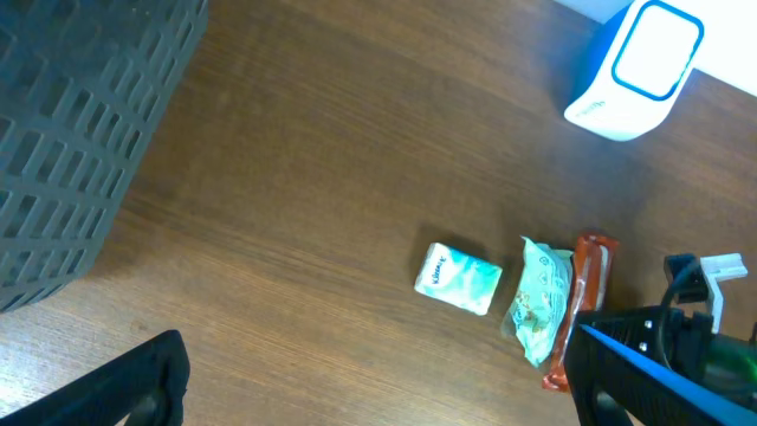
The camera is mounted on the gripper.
With pixel columns counted from the left edge, is the centre column minus the orange-red snack packet at pixel (595, 246)'s column positive or negative? -> Negative.
A hand reaching in from which edge of the photo is less likely to knock the orange-red snack packet at pixel (595, 246), left or right? -> Left.
